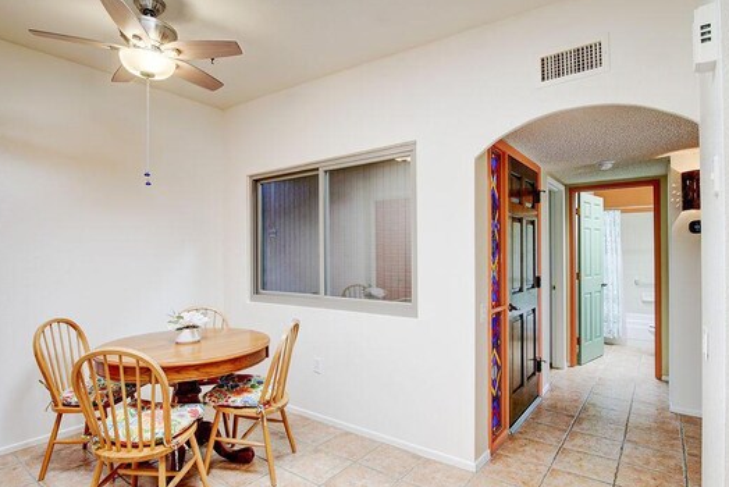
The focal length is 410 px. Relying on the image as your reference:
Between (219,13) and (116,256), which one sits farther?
(116,256)

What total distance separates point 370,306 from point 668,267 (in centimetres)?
303

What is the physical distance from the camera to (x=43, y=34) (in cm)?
184

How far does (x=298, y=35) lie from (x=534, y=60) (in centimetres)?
144

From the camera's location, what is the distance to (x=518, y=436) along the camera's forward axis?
3.04 m

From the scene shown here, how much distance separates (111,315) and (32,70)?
6.02ft

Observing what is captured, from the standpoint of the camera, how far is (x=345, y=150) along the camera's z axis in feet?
10.2

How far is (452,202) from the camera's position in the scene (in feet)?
8.53

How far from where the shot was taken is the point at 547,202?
14.5 ft

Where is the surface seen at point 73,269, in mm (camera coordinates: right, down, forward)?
(-2168, 193, 2932)

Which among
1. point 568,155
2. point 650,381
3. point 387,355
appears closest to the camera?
point 387,355

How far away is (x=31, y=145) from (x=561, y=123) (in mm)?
3620

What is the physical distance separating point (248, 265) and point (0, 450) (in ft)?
7.01

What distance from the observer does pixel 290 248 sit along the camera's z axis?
3668 millimetres

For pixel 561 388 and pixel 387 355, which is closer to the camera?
pixel 387 355

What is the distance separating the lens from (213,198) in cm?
391

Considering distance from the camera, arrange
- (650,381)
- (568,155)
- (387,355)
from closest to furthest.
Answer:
(387,355) < (568,155) < (650,381)

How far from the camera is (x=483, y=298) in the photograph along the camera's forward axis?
2622mm

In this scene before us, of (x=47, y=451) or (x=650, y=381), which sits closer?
(x=47, y=451)

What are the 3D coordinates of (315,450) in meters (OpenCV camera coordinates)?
(-0.34, 1.40, 2.72)

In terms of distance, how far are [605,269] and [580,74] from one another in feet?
17.5

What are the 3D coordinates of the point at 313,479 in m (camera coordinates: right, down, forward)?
(-0.30, 1.39, 2.36)

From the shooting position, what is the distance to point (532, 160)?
148 inches
